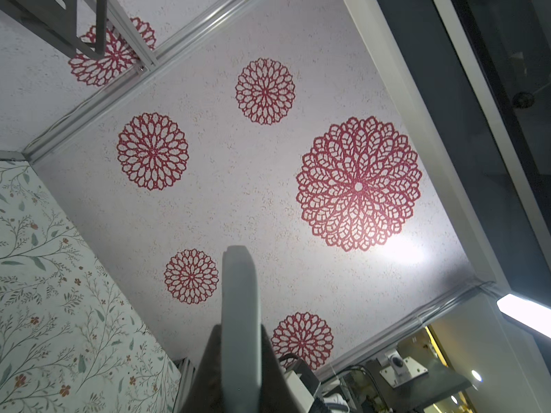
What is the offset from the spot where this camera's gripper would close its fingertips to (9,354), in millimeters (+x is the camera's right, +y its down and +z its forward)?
(-398, 169, 206)

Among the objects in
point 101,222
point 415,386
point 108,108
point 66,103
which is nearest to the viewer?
point 66,103

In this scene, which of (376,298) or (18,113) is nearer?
(18,113)

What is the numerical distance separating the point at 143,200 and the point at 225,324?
0.70 metres

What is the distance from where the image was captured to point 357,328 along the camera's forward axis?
830 mm

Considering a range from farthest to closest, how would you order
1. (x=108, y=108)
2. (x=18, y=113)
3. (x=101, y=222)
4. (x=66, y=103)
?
(x=101, y=222)
(x=108, y=108)
(x=66, y=103)
(x=18, y=113)

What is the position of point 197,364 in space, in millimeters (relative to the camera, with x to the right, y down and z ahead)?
(-265, 499, 748)

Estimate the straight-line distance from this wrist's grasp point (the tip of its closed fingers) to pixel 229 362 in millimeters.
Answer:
35

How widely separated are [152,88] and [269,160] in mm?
385

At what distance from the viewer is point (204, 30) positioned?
59.3cm

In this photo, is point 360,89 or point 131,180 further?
point 360,89

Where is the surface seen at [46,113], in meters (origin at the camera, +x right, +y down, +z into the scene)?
(-0.574, -0.220, 0.495)

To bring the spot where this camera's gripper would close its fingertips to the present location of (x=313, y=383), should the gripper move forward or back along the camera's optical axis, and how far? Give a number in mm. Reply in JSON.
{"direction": "forward", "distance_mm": 153}

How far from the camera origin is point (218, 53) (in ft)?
2.05

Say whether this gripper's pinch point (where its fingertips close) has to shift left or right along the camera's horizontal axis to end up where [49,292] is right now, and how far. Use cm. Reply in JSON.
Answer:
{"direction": "left", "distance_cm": 44.4}

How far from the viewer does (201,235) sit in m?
0.69

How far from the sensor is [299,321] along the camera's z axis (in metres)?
0.79

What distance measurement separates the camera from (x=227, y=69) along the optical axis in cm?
63.6

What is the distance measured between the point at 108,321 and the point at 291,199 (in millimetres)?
572

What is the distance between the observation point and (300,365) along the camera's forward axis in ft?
0.82

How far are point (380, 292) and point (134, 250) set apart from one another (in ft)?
2.62

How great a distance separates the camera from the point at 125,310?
57.8 cm

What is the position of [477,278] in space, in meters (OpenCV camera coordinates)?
(0.629, 0.216, 0.857)

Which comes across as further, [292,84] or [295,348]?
[295,348]

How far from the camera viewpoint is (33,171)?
0.52 metres

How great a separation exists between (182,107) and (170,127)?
6.3cm

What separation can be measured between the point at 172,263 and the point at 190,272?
6.4cm
